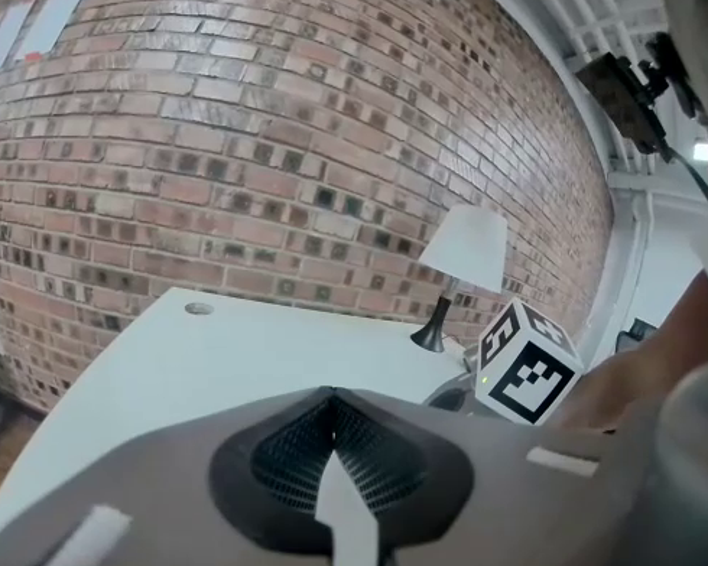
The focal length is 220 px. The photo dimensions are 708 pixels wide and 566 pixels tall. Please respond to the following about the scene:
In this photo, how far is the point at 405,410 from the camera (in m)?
0.082

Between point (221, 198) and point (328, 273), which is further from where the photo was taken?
point (328, 273)

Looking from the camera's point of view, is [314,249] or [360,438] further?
[314,249]

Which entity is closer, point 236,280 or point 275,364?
point 275,364

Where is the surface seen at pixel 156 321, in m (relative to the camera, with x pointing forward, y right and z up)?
(0.279, -0.331, -0.067)

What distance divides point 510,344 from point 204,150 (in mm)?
597

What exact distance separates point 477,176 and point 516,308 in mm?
703

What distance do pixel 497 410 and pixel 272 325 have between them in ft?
1.297

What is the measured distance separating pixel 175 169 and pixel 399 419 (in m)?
0.576

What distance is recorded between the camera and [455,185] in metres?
0.644

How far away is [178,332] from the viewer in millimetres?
279

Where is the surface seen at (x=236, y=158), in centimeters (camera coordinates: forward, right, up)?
(39.9, -25.6, 28.0)

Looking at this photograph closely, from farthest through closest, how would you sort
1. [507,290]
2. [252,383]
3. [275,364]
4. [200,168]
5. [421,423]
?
[507,290]
[200,168]
[275,364]
[252,383]
[421,423]

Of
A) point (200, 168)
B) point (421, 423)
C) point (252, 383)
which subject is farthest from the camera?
point (200, 168)

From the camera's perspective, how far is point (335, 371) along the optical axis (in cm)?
34.4

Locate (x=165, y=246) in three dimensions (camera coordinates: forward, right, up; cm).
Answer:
(38.8, -43.0, 8.5)

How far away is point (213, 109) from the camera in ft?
1.120

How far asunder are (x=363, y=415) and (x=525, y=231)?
115.4 cm

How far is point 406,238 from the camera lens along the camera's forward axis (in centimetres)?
63.0

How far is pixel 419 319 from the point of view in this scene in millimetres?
749

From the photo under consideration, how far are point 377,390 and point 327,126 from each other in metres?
0.572

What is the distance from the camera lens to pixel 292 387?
10.79 inches

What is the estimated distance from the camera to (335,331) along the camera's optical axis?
491 mm
